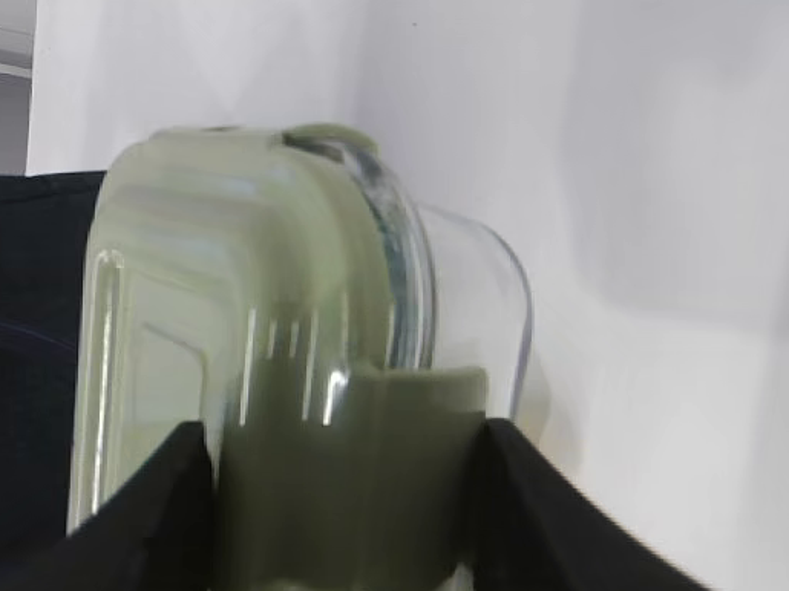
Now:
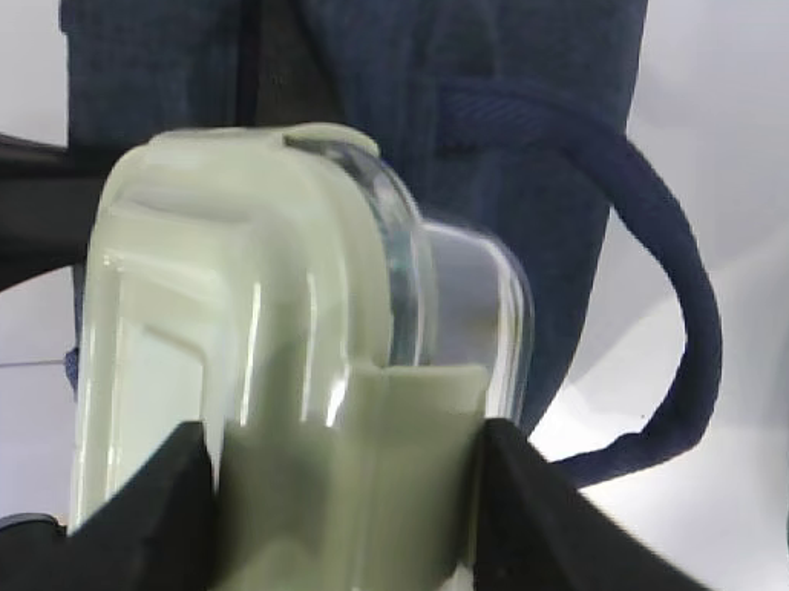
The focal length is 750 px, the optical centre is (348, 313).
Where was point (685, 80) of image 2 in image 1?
hidden
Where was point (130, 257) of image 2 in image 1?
moved
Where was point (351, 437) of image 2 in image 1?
moved
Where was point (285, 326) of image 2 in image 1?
moved
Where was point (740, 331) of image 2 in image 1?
hidden
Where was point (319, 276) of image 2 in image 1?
moved
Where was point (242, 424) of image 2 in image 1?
moved
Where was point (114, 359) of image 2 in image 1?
moved
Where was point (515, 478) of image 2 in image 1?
on the gripper
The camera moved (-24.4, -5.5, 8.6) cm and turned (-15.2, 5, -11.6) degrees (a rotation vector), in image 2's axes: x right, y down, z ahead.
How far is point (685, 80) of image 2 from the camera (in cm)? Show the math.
Match in image 1: hidden, so can't triangulate
Estimated depth ≈ 34.7 cm
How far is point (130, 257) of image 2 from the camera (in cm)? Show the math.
Match in image 1: it moved, so can't triangulate
Estimated depth ≈ 14.0 cm
